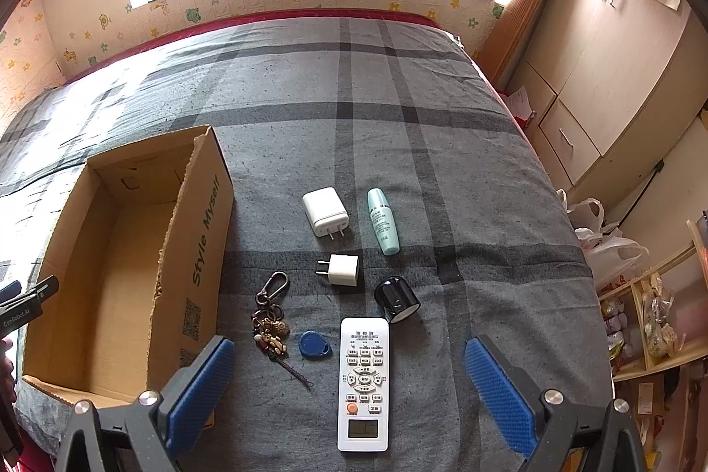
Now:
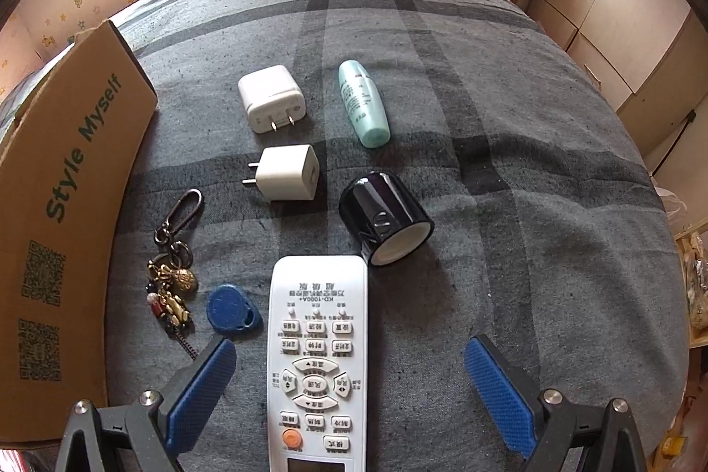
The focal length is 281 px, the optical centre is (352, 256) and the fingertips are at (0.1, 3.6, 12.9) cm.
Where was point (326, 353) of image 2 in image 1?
[370, 364]
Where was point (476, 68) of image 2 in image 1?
[455, 186]
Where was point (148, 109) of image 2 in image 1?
[231, 199]
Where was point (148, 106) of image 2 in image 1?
[230, 197]
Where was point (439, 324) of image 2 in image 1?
[422, 352]
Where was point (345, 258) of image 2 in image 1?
[378, 319]
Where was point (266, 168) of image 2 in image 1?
[334, 268]
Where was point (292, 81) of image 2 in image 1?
[341, 204]
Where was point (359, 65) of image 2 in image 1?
[381, 194]
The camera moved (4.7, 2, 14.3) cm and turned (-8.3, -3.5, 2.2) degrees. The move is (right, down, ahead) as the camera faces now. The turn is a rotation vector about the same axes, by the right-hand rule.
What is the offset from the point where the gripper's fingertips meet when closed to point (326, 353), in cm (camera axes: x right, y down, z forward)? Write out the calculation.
Same point in image 1: (370, 364)
Lens distortion: small
Without the rotation = (370, 364) rotated by (8.3, 3.5, -2.2) degrees = (389, 319)
Parallax in x = 389 - 326 = 63 px
Pixels from centre = 389 - 352 = 37 px
Depth = (focal length * move right - pixels from centre * move ahead) / parallax = (281 * 4.7 - 37 * 14.3) / 63 = (1320.7 - 529.1) / 63 = 791.6 / 63 = 12.6 cm
Right of the camera: about -1.2 cm
Down from the camera: about 4.5 cm
Offset = (right, down, depth) - fingertips = (-1.2, 4.5, 12.6) - (0.1, 3.6, 12.9) = (-1.3, 0.9, -0.3) cm
Would the fingertips close on that exact spot? yes
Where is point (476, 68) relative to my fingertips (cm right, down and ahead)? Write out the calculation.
Same point in image 1: (455, 186)
Lens distortion: too large to triangulate
Depth: about 20.3 cm
Right of the camera: about 11.7 cm
Down from the camera: about -17.8 cm
Offset = (right, down, depth) - fingertips = (11.7, -17.8, 20.3) - (0.1, 3.6, 12.9) = (11.6, -21.4, 7.4) cm
Would the fingertips close on that exact spot? no
